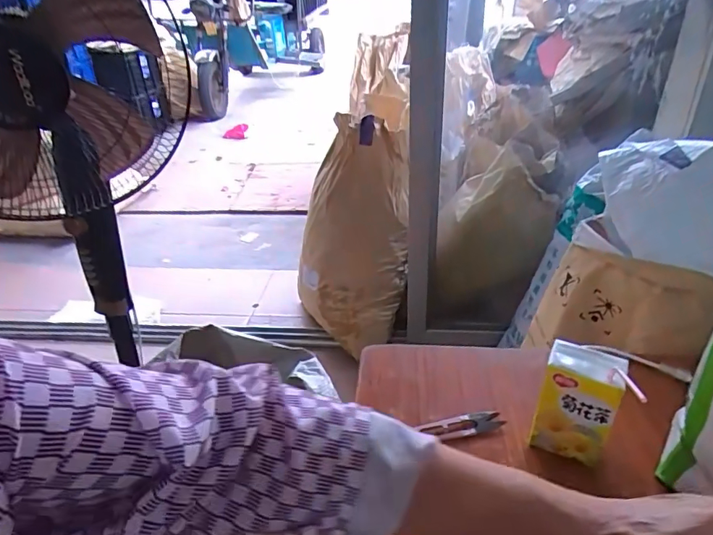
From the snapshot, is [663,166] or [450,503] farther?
[663,166]

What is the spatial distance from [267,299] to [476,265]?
2.560ft

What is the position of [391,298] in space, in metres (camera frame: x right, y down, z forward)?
(0.104, 0.090, 1.387)

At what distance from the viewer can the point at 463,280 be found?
1.466 meters

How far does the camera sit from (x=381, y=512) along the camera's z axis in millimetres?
293

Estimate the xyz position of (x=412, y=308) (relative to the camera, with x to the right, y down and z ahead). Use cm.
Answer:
(17.7, 12.8, 149.9)

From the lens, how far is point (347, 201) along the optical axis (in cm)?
130.3

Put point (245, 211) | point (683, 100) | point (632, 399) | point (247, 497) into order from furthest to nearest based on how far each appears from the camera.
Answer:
1. point (245, 211)
2. point (683, 100)
3. point (632, 399)
4. point (247, 497)

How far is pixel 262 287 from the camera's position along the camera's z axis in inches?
71.34

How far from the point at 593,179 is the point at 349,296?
693 millimetres

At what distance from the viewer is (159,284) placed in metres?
1.884

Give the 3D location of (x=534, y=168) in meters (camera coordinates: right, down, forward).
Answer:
(0.487, -0.272, 1.279)

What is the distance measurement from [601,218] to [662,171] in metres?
0.225

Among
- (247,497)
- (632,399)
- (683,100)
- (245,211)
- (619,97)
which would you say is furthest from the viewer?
(245,211)

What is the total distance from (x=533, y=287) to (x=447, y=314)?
0.416 metres

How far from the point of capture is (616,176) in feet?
2.190

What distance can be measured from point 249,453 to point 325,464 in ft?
0.155

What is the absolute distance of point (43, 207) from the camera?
702 mm

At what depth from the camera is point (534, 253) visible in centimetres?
134.5

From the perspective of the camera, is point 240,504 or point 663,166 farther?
point 663,166

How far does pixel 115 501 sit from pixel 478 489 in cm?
20.4

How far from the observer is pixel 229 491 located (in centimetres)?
29.6
